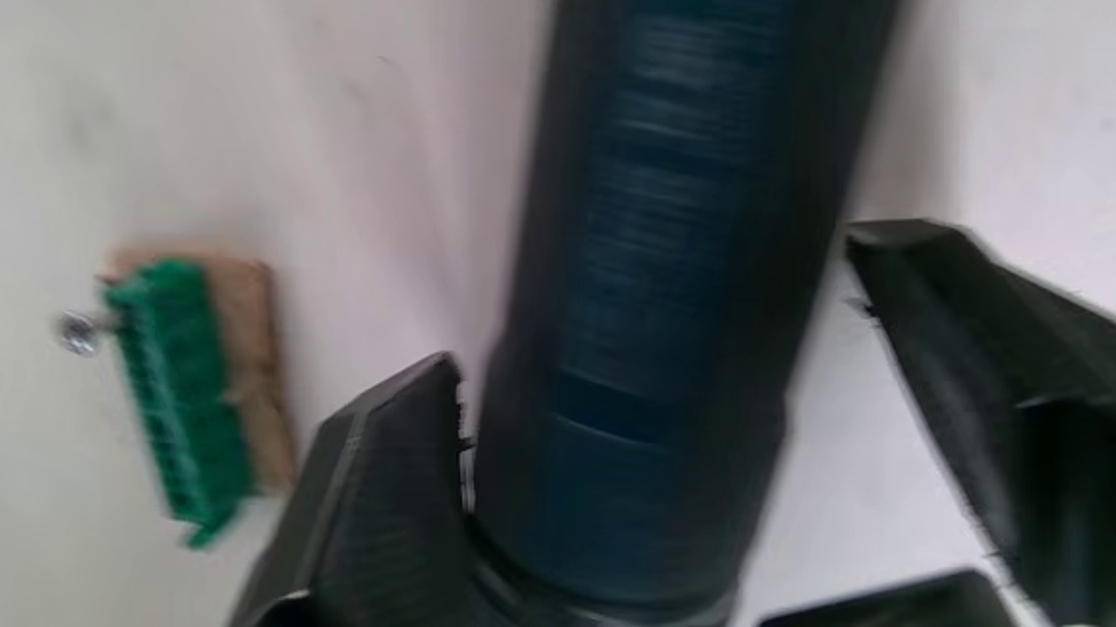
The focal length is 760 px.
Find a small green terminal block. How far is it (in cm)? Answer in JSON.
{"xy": [159, 306], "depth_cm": 12.8}
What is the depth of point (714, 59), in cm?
7.0
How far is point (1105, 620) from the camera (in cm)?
6.5
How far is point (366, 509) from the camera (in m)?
0.07
